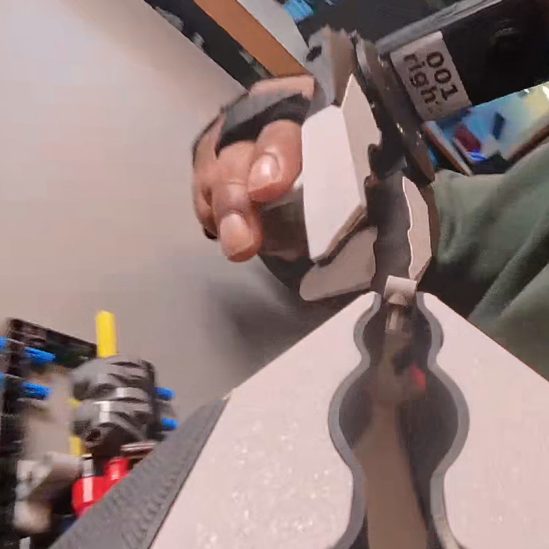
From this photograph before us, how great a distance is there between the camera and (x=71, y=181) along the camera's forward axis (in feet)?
1.049

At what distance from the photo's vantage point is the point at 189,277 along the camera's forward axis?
0.332 meters

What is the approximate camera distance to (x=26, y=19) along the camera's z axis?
0.418 m

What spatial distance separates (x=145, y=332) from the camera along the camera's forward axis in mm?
272

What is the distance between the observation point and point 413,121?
0.958ft

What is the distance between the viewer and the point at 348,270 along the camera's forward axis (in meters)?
0.234
